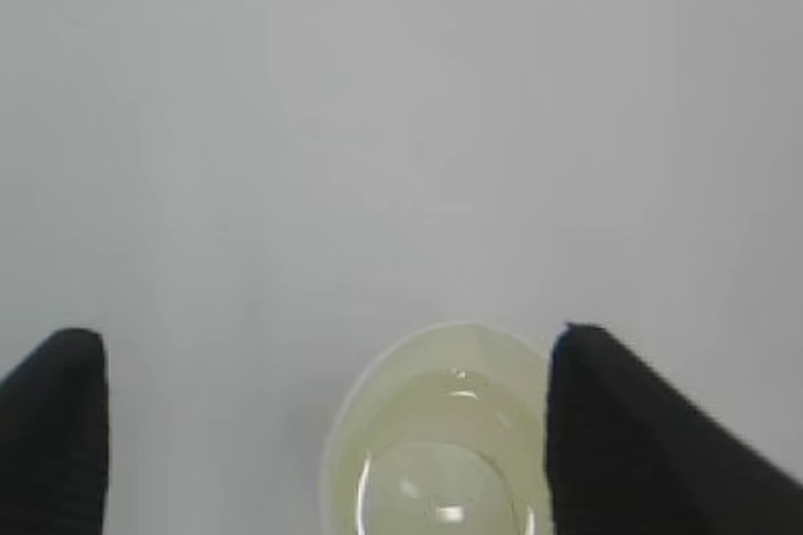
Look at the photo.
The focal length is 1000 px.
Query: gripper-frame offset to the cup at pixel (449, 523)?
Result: 4.1 cm to the right, 15.3 cm down and 15.1 cm forward
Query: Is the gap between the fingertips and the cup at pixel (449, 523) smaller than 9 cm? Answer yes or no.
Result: no
